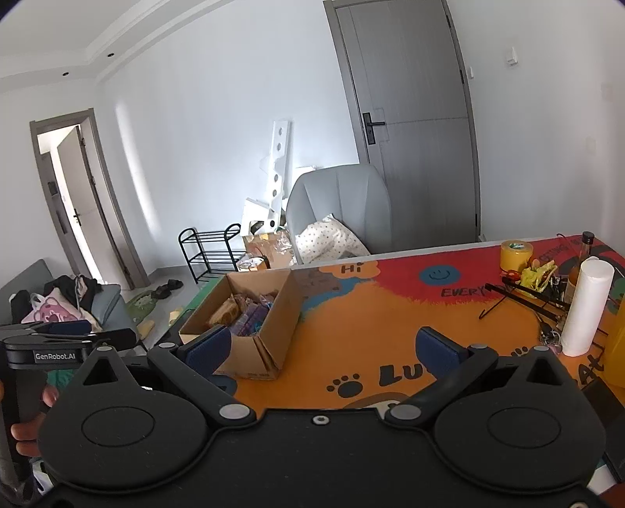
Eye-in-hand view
- Can you tell how far the spot at x=270, y=9 is from the camera? Roughly is fine.
- Maybe 1.6 m.
- what is distance of the spot at x=410, y=331 to the camera
Roughly is fine.
- Depth: 0.5 m.
- Depth of the spot at x=150, y=124 from the viewer? Roughly is fine.
- Maybe 2.2 m.
- I want the one farther from the camera, the spot at x=439, y=107 or the spot at x=183, y=119.
- The spot at x=183, y=119 is further away.
- depth of the spot at x=216, y=169
Roughly is fine.
- Approximately 2.3 m.
- Depth to the spot at x=366, y=76, please. Roughly is fine.
- Around 1.7 m.
- how far away is the spot at x=150, y=124 from the spot at x=183, y=119
Roughly is fine.
- Best guess: 0.4 m.
